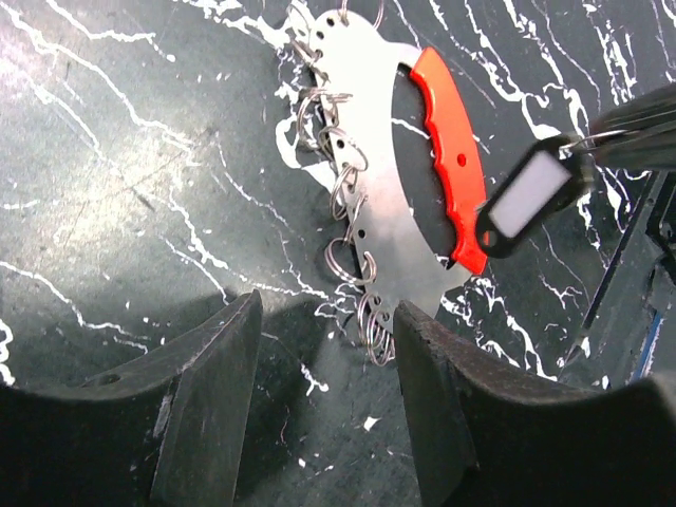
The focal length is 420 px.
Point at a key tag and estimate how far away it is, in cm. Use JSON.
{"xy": [552, 174], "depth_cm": 13.1}
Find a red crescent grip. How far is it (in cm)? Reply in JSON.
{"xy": [447, 121], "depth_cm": 21.1}
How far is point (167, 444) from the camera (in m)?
0.067
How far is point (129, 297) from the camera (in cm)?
13.6
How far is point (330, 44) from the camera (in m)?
0.183
